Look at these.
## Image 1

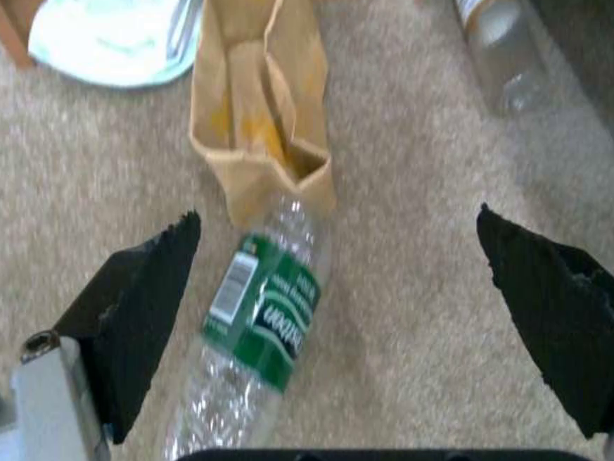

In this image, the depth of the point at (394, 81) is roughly 13 inches.
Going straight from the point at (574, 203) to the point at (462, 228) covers 5 inches.
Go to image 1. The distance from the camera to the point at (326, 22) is 14 inches.
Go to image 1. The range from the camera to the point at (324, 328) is 10 inches.
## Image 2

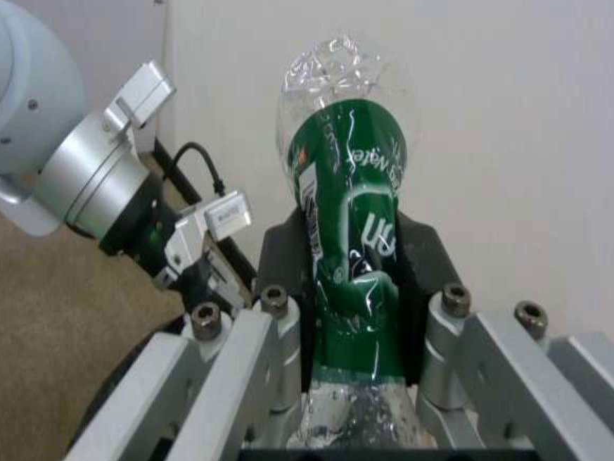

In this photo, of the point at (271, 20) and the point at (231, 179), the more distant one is the point at (231, 179).
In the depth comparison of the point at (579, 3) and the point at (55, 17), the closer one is the point at (579, 3).
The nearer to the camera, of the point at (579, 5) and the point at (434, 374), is the point at (434, 374).
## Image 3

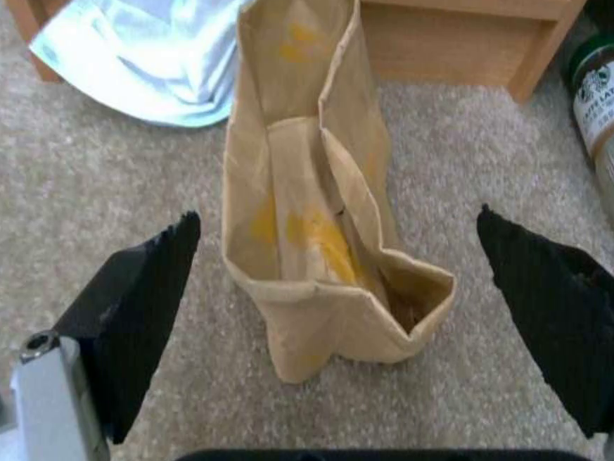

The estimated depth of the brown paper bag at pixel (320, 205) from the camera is 8 inches.
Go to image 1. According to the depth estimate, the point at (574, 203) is 13 inches from the camera.
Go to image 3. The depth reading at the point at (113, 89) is 9 inches.
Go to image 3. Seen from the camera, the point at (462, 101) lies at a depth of 12 inches.
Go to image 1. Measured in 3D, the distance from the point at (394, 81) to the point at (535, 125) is 6 inches.
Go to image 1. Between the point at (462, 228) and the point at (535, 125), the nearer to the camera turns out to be the point at (462, 228).
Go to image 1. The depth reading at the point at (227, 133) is 10 inches.
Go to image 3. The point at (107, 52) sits 9 inches from the camera.
